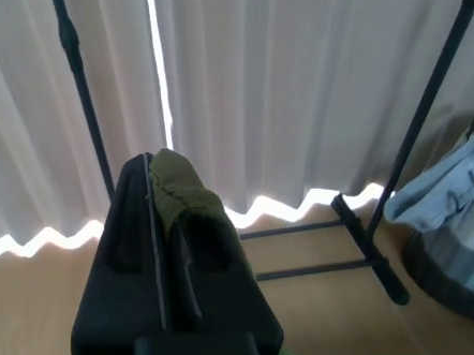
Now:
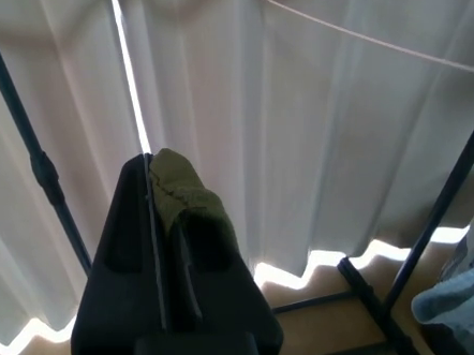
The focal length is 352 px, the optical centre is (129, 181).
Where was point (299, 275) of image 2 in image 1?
[295, 207]
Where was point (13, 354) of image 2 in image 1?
[27, 255]
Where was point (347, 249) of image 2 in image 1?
[343, 187]
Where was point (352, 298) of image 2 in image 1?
[339, 226]
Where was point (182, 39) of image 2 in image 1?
out of view
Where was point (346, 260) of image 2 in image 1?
[340, 196]
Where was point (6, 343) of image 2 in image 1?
[22, 244]
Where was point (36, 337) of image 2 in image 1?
[49, 243]
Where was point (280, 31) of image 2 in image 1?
out of view
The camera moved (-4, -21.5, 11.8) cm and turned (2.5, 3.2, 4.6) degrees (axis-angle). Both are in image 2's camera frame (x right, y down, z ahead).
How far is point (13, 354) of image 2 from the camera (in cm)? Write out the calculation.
Same point in image 1: (27, 255)
Lens distortion: small
With the camera's turn undone = (27, 255) rotated by (-2.5, -3.2, -4.6) degrees = (11, 282)
Shift in y = 282 - 354 = -72 px
Pixels from centre = 282 - 181 = 101 px
Depth = (focal length · move down - pixels from centre · move ahead) / shift = (352 · (-21.5) - 101 · 11.8) / (-72) = (-7568 - 1191.8) / (-72) = -8759.8 / (-72) = 121.7 cm
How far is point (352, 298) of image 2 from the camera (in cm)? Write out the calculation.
Same point in image 1: (339, 226)
Lens distortion: small
With the camera's turn undone = (339, 226) rotated by (-2.5, -3.2, -4.6) degrees = (318, 224)
Shift in y = 224 - 298 = -74 px
Pixels from centre = 224 - 181 = 43 px
Depth = (focal length · move down - pixels from centre · move ahead) / shift = (352 · (-21.5) - 43 · 11.8) / (-74) = (-7568 - 507.4) / (-74) = -8075.4 / (-74) = 109.1 cm
